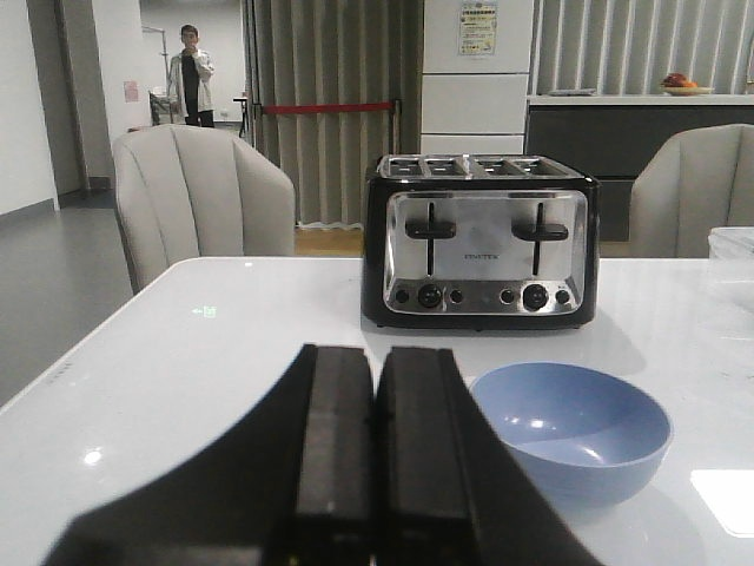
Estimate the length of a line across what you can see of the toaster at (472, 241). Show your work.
True size ≈ 24.8 cm
Edges: (364, 240), (597, 243)
Size in the image = √((597 − 364)² + (243 − 240)²) = 233 px
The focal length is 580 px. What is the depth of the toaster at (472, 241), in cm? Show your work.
Distance = focal length × true size ÷ size in the image = 580 × 24.8 ÷ 233 = 61.7 cm
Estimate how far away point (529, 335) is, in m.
0.651
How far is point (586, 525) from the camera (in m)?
0.375
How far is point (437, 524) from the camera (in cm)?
7.0
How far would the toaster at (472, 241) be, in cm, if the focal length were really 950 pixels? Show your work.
Distance = focal length × true size ÷ size in the image = 950 × 24.8 ÷ 233 = 101.1 cm
